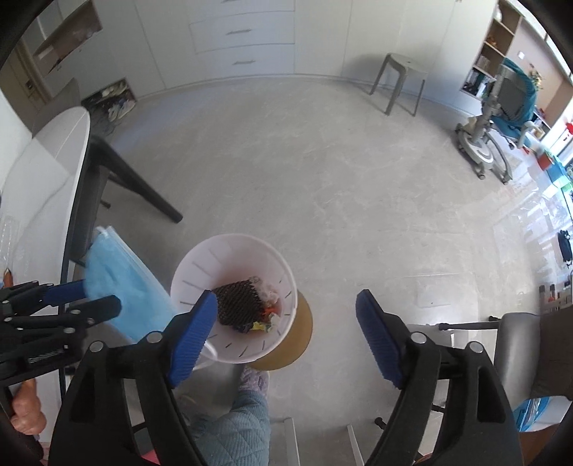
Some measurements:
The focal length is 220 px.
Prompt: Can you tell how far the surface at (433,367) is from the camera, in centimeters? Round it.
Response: approximately 6 cm

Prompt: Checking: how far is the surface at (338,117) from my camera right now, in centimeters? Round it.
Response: approximately 130 cm

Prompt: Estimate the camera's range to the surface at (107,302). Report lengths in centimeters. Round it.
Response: approximately 12 cm

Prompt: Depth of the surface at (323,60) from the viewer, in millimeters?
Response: approximately 1332 mm

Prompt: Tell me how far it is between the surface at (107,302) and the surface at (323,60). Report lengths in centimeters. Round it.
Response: approximately 194 cm

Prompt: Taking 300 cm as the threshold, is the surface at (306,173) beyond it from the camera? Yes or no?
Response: no

